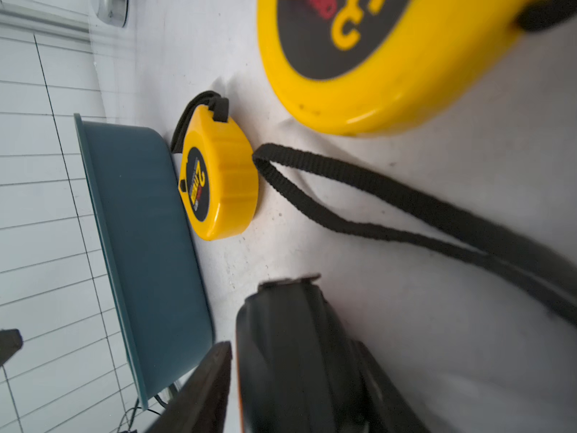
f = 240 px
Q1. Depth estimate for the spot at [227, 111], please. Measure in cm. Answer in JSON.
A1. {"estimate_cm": 12.5}

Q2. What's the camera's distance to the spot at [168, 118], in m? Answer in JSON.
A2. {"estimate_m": 0.223}

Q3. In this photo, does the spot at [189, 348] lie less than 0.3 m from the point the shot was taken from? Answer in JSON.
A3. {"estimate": true}

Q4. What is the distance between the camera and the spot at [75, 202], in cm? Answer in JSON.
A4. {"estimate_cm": 57.5}

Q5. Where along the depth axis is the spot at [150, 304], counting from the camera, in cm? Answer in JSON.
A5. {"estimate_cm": 18.5}

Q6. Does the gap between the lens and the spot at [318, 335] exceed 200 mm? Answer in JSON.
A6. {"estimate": false}

